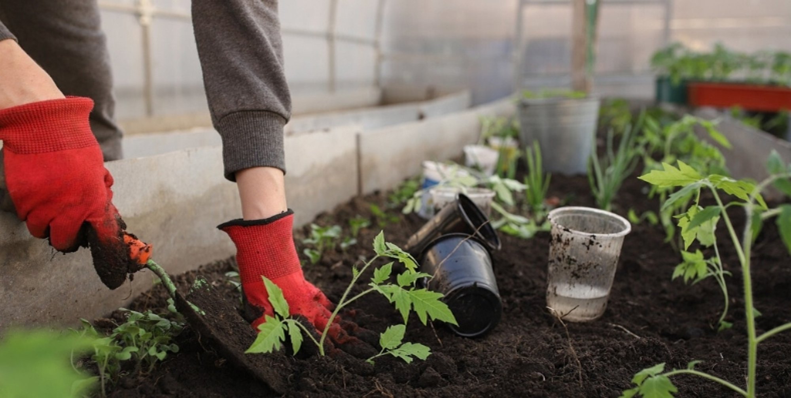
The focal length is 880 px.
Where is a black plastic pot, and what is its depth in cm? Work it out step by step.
Location: (464, 282)
Edges: (443, 235), (485, 332)
Span in the image = √((485 - 443)² + (332 - 235)²) = 106 px
Real span ≈ 14.4 cm
Distance = focal length × real span / span in the image = 880 × 14.4 / 106 = 119.5 cm
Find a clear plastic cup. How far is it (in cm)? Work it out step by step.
Location: (583, 261)
Edges: (572, 321), (591, 208)
Span in the image = √((591 - 572)² + (321 - 208)²) = 115 px
Real span ≈ 16.4 cm
Distance = focal length × real span / span in the image = 880 × 16.4 / 115 = 125.5 cm
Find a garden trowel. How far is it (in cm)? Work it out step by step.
Location: (214, 321)
Edges: (125, 234), (285, 390)
Span in the image = √((285 - 125)² + (390 - 234)²) = 223 px
Real span ≈ 25.9 cm
Distance = focal length × real span / span in the image = 880 × 25.9 / 223 = 102.2 cm
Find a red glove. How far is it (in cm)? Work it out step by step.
Location: (276, 267)
Edges: (241, 219), (318, 330)
Span in the image = √((318 - 241)² + (330 - 219)²) = 135 px
Real span ≈ 17.1 cm
Distance = focal length × real span / span in the image = 880 × 17.1 / 135 = 111.5 cm
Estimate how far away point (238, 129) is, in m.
1.112
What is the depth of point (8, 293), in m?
1.049
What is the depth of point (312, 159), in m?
1.702
